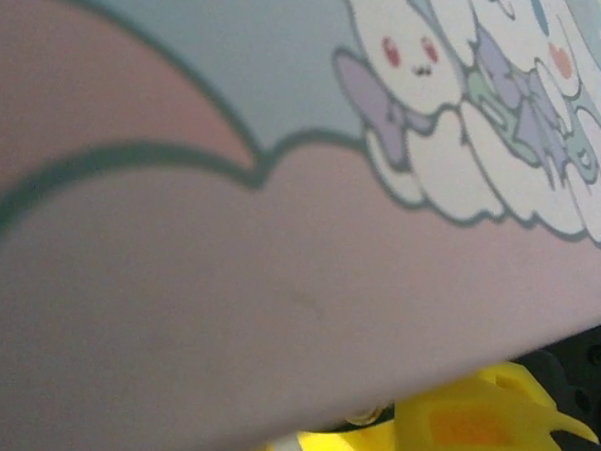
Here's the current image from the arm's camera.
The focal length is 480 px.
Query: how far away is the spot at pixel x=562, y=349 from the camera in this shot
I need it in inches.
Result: 6.0 in
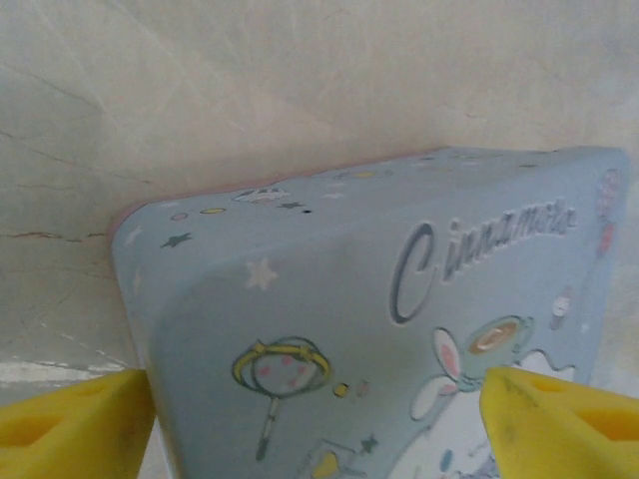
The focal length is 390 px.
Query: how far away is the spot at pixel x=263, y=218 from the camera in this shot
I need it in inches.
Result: 3.4 in
